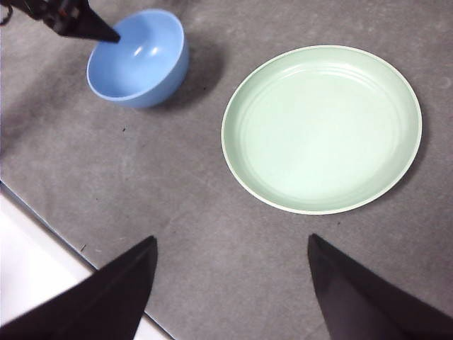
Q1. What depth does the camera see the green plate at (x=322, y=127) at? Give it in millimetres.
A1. 350 mm

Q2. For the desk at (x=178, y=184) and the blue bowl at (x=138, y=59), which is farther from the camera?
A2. The blue bowl

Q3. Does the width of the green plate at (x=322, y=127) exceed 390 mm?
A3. No

